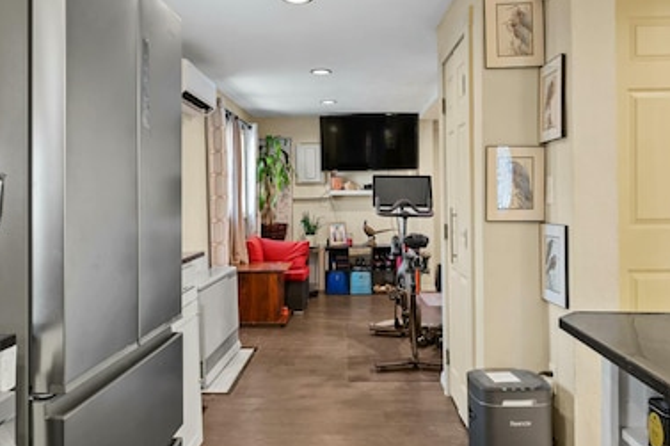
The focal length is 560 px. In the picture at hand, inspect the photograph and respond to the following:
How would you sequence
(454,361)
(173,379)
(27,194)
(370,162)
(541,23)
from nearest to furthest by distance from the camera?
(27,194) < (173,379) < (541,23) < (454,361) < (370,162)

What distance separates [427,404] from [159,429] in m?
2.35

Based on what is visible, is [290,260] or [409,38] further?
[290,260]

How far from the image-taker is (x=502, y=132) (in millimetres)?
2700

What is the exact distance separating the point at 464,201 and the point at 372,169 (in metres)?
4.62

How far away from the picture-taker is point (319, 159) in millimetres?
7978

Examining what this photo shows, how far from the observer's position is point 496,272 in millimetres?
2720

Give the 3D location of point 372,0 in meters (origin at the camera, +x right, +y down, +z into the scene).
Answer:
(0.22, -1.30, 3.25)

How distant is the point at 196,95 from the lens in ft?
12.9

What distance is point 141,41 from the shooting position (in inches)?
57.6

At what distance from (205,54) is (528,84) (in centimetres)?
261

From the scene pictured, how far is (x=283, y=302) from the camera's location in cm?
619

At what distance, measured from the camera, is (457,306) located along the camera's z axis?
3.50 m

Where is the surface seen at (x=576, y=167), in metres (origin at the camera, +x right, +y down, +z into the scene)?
(0.98, -0.23, 2.29)

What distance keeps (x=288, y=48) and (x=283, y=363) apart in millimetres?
2468

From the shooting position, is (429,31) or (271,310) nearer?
(429,31)

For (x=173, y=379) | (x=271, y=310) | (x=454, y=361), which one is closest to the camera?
(x=173, y=379)

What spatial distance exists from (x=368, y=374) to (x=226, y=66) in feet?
9.10

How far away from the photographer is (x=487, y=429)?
2.36 m

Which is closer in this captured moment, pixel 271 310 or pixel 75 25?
pixel 75 25

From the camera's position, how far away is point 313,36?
394cm

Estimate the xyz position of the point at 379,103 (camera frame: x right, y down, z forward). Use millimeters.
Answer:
(544, -1479, 6908)

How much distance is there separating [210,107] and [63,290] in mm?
3517
